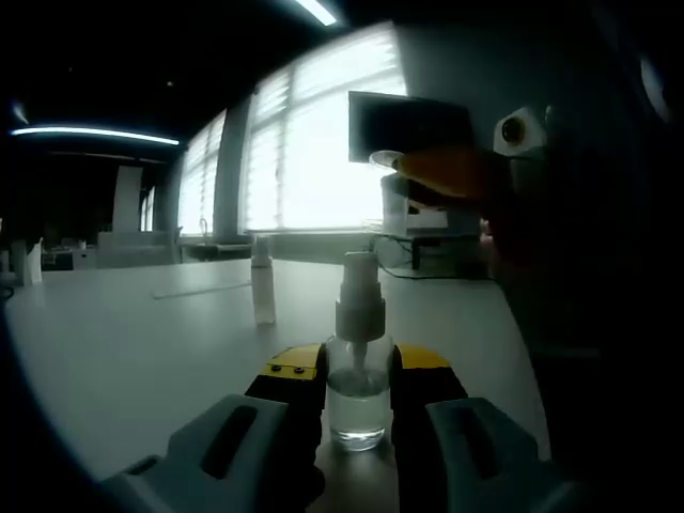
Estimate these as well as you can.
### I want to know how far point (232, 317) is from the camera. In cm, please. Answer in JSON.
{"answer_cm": 30.7}

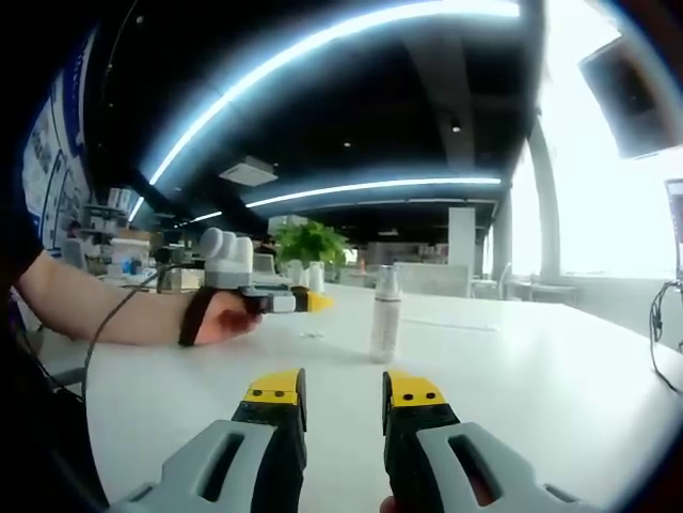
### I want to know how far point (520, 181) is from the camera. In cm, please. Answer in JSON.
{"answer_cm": 265.2}

